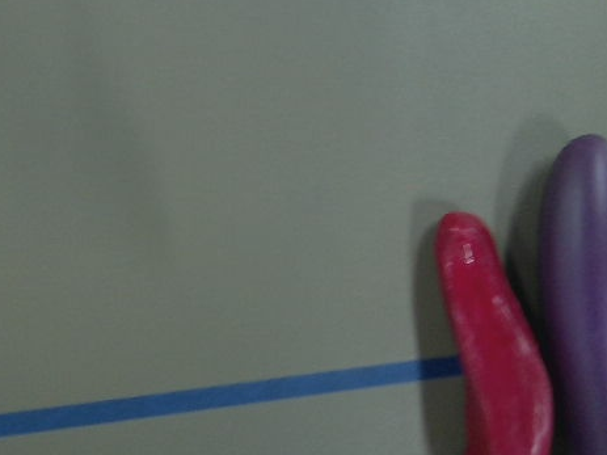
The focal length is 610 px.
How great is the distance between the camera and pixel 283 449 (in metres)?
0.292

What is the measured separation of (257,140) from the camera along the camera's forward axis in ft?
0.945

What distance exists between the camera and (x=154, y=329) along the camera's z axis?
0.917 feet

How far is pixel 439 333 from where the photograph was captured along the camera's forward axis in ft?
1.007

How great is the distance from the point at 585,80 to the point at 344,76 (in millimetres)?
129

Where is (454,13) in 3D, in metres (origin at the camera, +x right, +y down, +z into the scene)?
(0.076, -0.108, 0.306)

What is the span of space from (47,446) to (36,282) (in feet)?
0.238

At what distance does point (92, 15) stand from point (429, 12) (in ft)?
0.538

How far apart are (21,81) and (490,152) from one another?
0.748 ft

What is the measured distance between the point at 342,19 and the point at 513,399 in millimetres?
195

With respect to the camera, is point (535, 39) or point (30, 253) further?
point (535, 39)

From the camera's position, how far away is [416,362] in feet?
1.001

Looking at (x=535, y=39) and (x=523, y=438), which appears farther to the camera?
(x=535, y=39)

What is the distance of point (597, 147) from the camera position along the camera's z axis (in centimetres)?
28.9

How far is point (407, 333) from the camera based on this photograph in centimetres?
30.4

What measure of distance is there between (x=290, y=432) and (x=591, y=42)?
0.824 feet

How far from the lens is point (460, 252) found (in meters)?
0.285

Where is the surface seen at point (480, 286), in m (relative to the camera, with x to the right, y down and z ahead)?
(0.081, 0.027, 0.283)

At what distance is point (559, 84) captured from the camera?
0.317 m

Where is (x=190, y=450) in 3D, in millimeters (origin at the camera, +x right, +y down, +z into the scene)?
(-52, 102, 283)

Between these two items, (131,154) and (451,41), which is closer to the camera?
(131,154)
